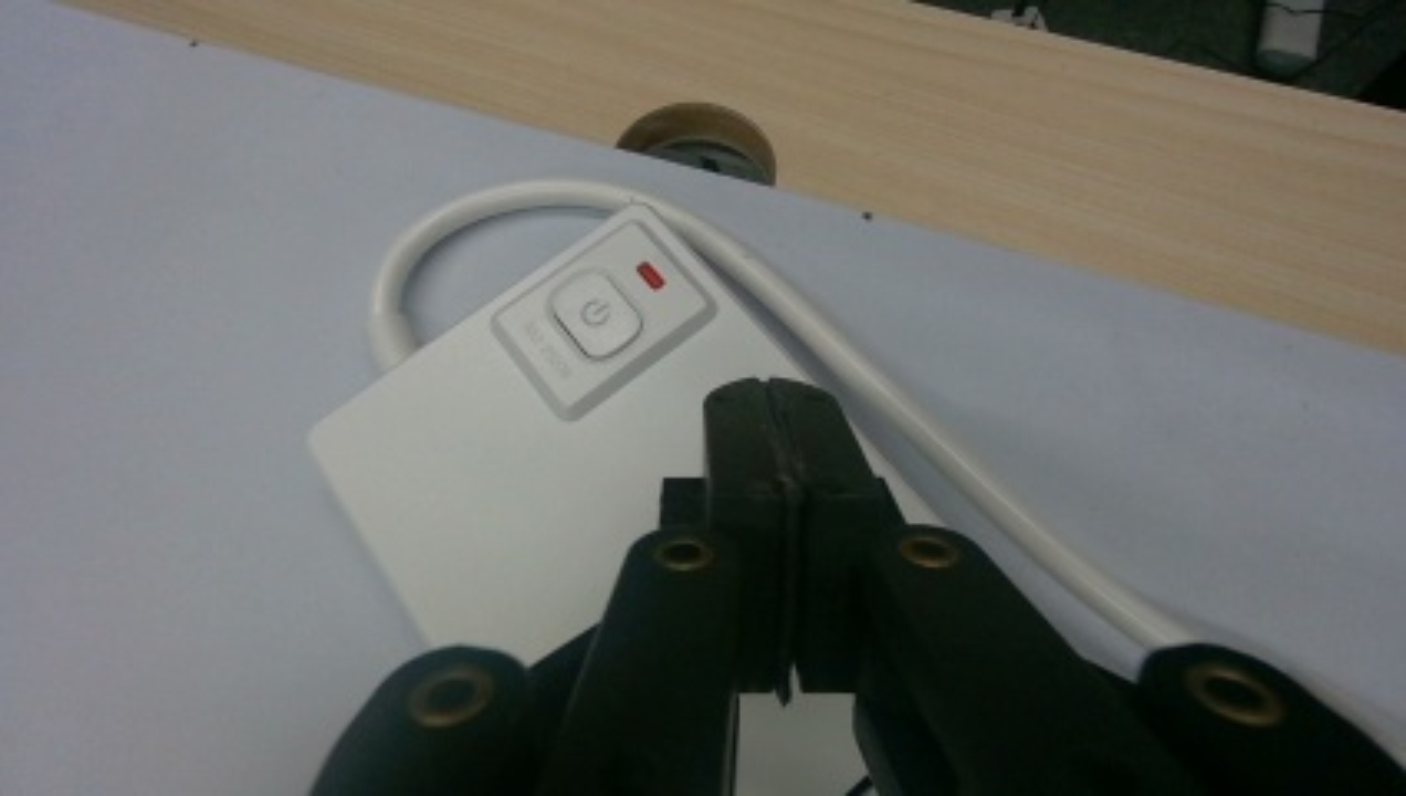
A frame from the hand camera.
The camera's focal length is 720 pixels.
Could you estimate how far the power button is from the camera?
a. 304 mm
b. 144 mm
b
For a 30 mm opening, is the power button narrow enough?
a. Yes
b. No
a
